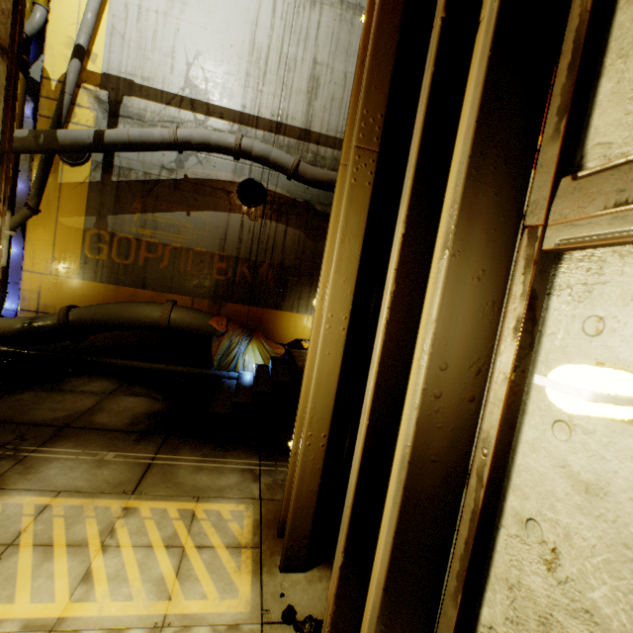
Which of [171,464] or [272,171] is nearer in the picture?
[171,464]

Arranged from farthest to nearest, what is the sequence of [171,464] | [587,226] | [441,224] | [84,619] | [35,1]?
[35,1] > [171,464] > [84,619] > [441,224] > [587,226]

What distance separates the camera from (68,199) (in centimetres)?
848

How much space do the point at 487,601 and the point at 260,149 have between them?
8.96 metres

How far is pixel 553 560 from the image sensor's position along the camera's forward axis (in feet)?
2.69

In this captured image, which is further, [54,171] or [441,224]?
[54,171]

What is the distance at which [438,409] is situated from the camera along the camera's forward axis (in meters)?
1.13

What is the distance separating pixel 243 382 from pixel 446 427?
6303mm

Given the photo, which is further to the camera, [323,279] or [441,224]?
[323,279]

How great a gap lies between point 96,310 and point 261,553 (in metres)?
7.15

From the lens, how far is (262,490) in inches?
165

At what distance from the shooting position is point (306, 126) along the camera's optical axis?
9.38 m

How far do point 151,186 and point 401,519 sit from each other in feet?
33.0

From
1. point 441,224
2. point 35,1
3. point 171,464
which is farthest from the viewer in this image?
point 35,1

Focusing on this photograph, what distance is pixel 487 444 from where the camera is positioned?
39.9 inches

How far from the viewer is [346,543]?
5.27ft

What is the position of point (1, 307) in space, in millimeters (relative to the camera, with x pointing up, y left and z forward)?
(253, 8483, 8523)

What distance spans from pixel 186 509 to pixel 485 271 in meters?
4.04

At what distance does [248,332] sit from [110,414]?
3.85 metres

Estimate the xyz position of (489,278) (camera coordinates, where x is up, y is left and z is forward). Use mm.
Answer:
(134, -607, 1112)

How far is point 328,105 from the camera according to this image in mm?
9430

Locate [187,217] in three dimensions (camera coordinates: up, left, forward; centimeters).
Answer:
(284, 369, 905)

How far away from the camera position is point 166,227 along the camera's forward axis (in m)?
8.98
